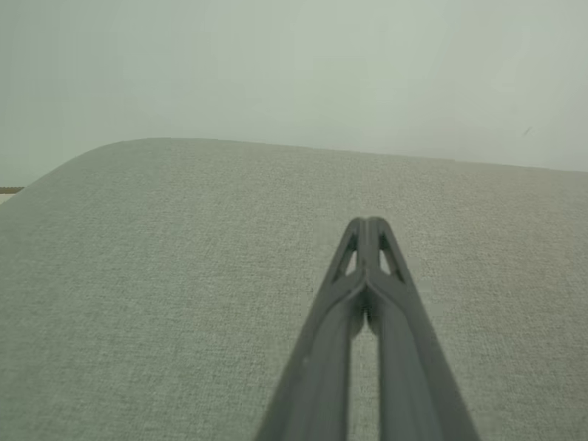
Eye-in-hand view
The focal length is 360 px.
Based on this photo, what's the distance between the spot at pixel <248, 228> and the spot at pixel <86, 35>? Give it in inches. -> Estimated: 19 inches.
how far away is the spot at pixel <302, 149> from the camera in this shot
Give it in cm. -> Depth: 44 centimetres.
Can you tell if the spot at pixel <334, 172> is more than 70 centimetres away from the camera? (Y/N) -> N
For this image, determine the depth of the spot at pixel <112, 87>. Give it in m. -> The spot at pixel <112, 87> sits about 0.61 metres away.
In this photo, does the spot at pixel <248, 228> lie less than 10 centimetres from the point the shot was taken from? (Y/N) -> N
